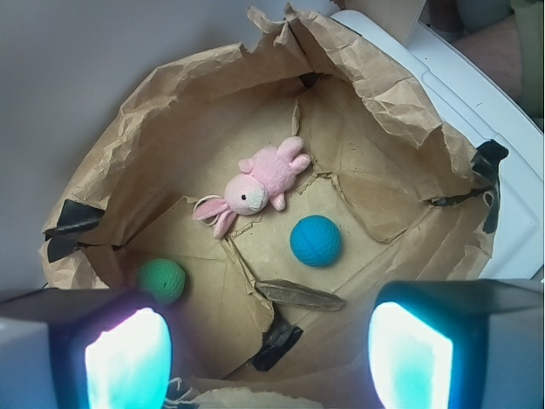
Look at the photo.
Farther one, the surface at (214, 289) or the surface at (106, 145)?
the surface at (214, 289)

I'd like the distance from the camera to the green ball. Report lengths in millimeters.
approx. 233 mm

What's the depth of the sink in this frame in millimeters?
This image doesn't seem to have a sink in it.

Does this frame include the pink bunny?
yes

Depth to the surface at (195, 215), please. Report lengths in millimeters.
approx. 238 mm

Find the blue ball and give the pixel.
(315, 241)

